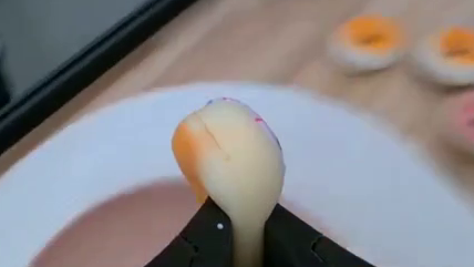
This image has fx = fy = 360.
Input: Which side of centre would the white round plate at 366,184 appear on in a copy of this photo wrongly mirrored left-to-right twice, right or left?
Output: Right.
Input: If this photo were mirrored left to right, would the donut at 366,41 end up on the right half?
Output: No.
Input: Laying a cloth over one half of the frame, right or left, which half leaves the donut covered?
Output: Right.
